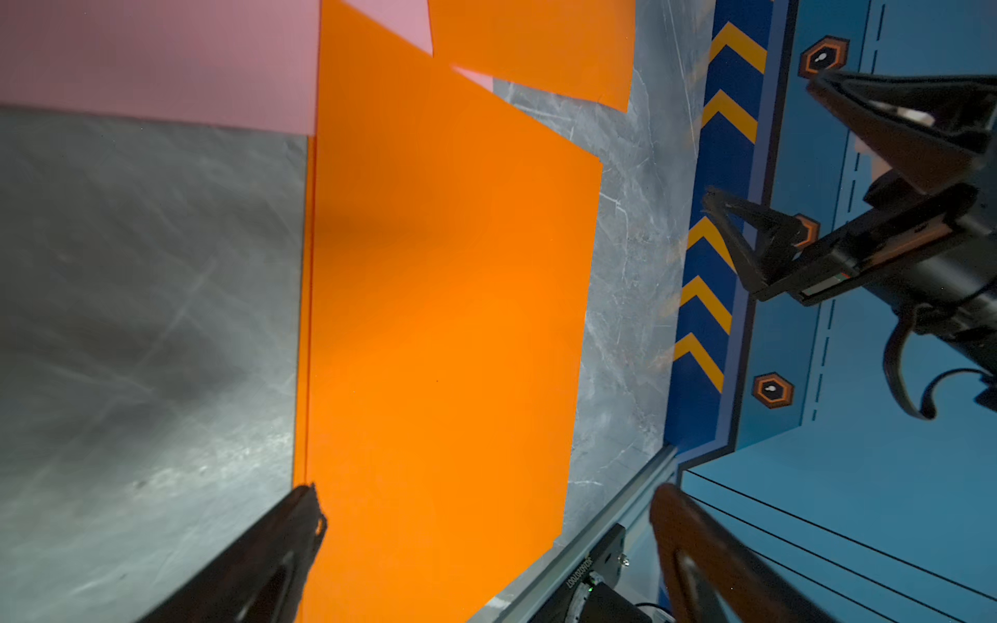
[INFO] planar gripper move to the orange sheet at pixel (452,224): 1.9 centimetres left and 4.2 centimetres up
[INFO] the paper at pixel (195,61) left/right of gripper: left
[INFO] the orange sheet at pixel (452,224) forward offset from the gripper tips along the approach axis: 11.7 centimetres
[INFO] forward distance from fingertips along the approach axis to the paper at pixel (195,61): 6.2 centimetres
